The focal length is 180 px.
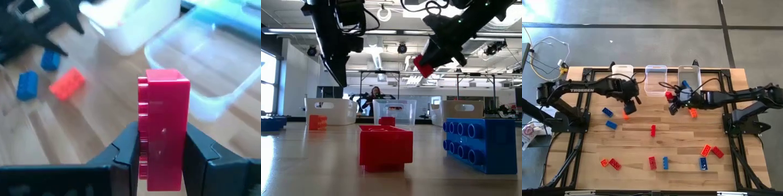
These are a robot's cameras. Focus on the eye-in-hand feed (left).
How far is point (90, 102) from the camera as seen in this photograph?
0.342 metres

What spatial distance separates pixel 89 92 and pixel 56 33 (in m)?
0.256

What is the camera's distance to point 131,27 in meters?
0.332

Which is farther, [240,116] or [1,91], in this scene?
[1,91]

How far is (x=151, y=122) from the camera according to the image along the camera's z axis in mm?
84

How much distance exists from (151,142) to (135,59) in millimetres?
302

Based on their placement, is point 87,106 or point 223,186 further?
point 87,106

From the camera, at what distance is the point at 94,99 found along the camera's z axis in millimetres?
344

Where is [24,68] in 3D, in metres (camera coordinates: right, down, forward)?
(-0.263, -0.074, 0.452)

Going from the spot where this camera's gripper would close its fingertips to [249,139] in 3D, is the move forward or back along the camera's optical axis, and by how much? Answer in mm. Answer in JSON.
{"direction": "forward", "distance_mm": 127}

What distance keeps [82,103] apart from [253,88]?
0.984 ft

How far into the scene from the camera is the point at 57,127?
33.1 centimetres

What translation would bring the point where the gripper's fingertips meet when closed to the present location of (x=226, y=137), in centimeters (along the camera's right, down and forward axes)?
(12.1, 3.8, 13.7)

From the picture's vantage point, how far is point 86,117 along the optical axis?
1.072 ft

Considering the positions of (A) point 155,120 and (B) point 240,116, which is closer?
(A) point 155,120

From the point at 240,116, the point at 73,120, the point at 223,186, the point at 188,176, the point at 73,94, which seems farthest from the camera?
the point at 73,94

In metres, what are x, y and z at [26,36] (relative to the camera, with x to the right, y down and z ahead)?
(-0.129, -0.077, 0.227)

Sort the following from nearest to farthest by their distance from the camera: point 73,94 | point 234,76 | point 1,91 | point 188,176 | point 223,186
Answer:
1. point 223,186
2. point 188,176
3. point 234,76
4. point 73,94
5. point 1,91

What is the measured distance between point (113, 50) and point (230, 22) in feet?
0.815

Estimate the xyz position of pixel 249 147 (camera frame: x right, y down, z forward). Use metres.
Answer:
(0.163, 0.068, 0.230)

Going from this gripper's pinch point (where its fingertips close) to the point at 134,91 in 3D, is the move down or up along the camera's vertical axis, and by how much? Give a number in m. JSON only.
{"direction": "up", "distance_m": 0.031}

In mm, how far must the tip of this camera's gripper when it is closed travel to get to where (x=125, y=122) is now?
194

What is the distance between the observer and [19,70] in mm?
452

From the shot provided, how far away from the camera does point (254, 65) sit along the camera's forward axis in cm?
29.0

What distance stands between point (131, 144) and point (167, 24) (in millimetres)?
379

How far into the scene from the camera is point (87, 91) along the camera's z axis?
0.358m

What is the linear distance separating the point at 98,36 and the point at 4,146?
12.12 inches
